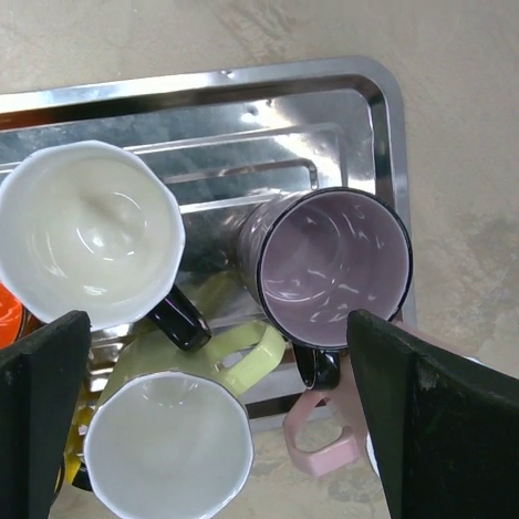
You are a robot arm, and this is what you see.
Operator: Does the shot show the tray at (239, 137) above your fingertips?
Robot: yes
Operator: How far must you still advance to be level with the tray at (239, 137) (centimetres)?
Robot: 18
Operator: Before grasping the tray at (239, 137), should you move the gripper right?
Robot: yes
